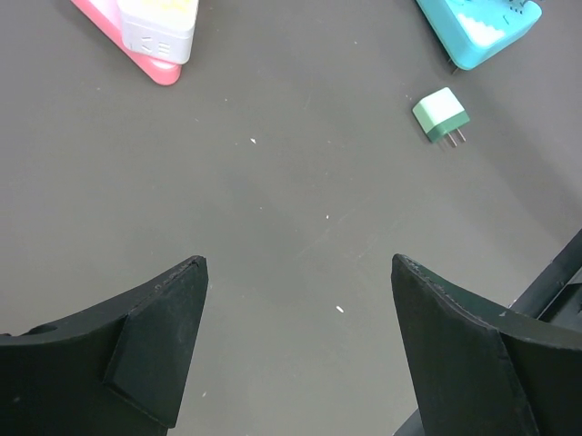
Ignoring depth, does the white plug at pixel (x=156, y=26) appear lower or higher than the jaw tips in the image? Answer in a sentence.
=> The white plug at pixel (x=156, y=26) is higher in the image.
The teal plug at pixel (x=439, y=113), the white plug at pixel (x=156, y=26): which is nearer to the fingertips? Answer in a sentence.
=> It's the white plug.
